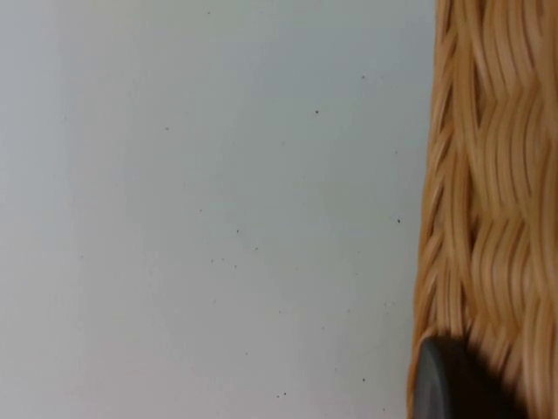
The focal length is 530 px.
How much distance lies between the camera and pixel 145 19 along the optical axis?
8.12 inches

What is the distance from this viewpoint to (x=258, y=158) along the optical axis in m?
0.21

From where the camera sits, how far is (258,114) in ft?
0.70

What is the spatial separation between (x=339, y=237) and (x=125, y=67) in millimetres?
105

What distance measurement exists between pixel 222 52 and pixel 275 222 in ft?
0.23

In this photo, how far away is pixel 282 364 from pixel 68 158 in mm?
108

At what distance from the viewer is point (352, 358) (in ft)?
0.69

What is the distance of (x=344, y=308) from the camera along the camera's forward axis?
21.2cm

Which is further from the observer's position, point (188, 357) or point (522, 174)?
point (188, 357)

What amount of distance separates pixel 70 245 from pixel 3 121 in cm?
4.8

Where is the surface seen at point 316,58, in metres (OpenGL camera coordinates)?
(0.014, 0.067, -0.225)

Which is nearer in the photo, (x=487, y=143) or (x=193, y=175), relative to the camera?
(x=487, y=143)

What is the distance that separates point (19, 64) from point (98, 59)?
2.7cm

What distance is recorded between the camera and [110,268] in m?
0.19

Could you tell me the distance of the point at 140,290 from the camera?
0.19m

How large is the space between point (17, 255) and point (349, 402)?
0.431 ft

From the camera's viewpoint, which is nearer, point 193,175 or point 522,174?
point 522,174

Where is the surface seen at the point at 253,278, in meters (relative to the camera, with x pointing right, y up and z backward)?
(-0.011, -0.023, -0.203)

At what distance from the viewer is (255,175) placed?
21.0 cm

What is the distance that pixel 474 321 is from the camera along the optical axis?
120 mm

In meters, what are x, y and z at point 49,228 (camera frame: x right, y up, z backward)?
(-0.080, -0.003, -0.185)
